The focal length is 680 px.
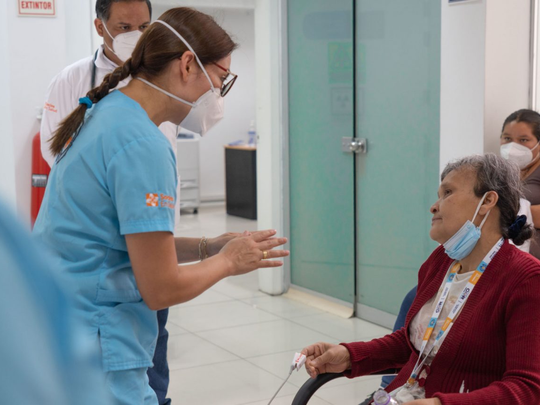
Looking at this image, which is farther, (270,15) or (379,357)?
(270,15)

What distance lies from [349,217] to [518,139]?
68.7 inches

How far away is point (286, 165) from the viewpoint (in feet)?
17.8

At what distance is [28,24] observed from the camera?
4.28m

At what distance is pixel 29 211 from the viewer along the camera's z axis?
4.26 meters

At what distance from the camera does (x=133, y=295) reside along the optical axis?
4.64 ft

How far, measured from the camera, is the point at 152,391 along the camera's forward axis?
59.5 inches

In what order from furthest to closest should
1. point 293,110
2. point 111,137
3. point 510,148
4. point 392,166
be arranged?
point 293,110 → point 392,166 → point 510,148 → point 111,137

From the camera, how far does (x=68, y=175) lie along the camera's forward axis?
138 cm

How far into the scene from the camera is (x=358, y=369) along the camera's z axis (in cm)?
199

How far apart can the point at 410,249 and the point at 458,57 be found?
131 centimetres

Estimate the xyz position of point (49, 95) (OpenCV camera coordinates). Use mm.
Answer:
(-882, -427, 2745)

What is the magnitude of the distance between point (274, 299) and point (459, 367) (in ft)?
11.8

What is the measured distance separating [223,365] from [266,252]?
2.51m

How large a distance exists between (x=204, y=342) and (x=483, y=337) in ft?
9.22

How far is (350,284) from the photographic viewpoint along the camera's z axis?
4.91 m

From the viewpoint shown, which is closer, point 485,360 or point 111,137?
point 111,137

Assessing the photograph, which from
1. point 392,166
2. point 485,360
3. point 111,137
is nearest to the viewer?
point 111,137

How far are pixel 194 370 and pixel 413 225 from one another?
5.37ft

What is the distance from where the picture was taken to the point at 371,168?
4653 mm

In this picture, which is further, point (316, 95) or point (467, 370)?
point (316, 95)

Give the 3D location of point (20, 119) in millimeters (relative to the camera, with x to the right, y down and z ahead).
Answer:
(-1570, -525, 4327)

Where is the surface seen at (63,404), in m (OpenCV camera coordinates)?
(-0.14, 0.13, 0.46)
